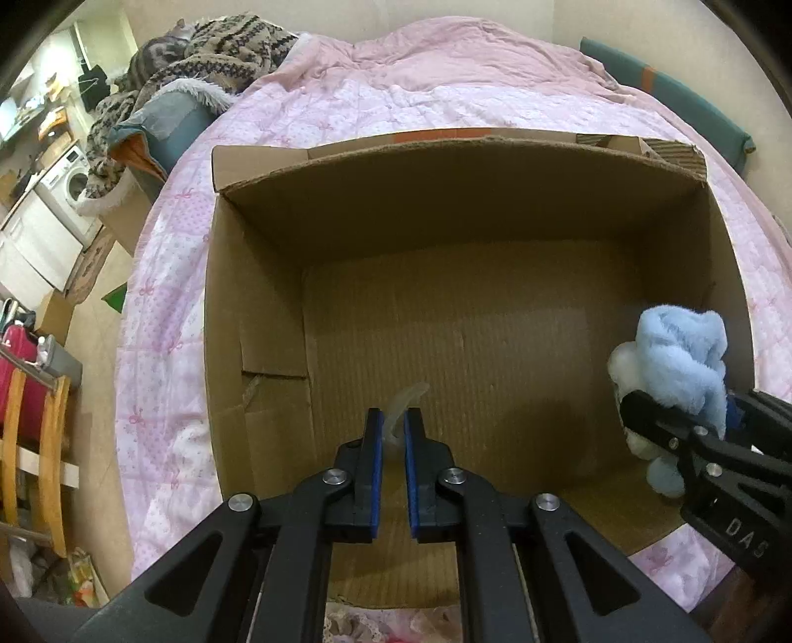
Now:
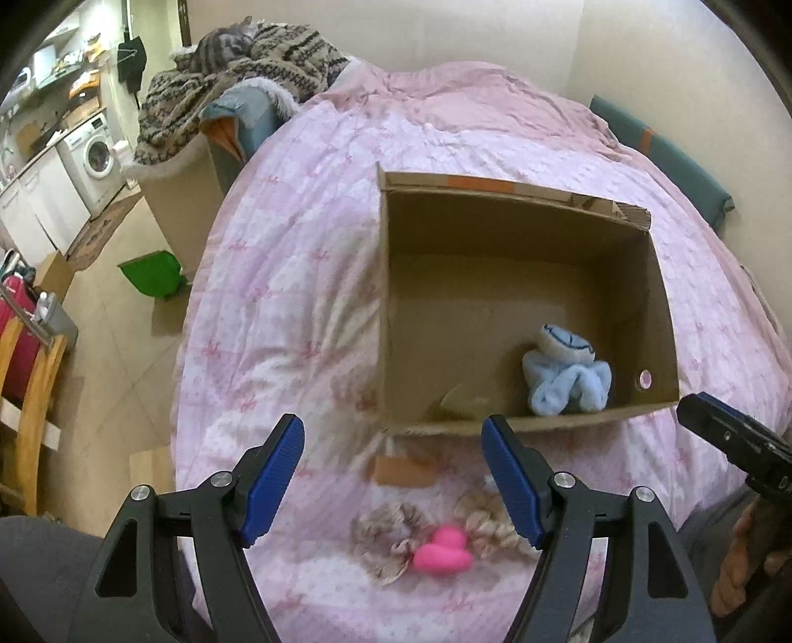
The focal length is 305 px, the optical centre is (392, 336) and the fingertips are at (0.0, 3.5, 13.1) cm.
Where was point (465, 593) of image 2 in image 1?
out of view
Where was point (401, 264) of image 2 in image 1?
[324, 279]
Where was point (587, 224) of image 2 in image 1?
[610, 172]
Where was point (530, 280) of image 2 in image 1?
[528, 273]
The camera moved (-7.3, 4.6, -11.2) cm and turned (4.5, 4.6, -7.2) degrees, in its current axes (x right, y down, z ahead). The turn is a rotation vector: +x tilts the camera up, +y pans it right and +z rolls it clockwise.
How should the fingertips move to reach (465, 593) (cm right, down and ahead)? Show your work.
Match in image 1: out of view, so can't triangulate
Estimated depth ≈ 17.6 cm
Right of the camera ≈ 5.9 cm
Down from the camera ≈ 20.8 cm
Offset = (right, down, depth) - fingertips = (5.9, 20.8, 17.6) - (0.0, 3.5, 13.1) = (5.9, 17.3, 4.5) cm
Between the fingers? no
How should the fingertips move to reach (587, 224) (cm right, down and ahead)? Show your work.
Match in image 1: (610, 172)
Lens distortion: too large to triangulate
Estimated depth ≈ 23.9 cm
Right of the camera ≈ 19.0 cm
Down from the camera ≈ -10.9 cm
Offset = (right, down, depth) - fingertips = (19.0, -10.9, 23.9) - (0.0, 3.5, 13.1) = (19.0, -14.4, 10.8) cm
Between the fingers? no
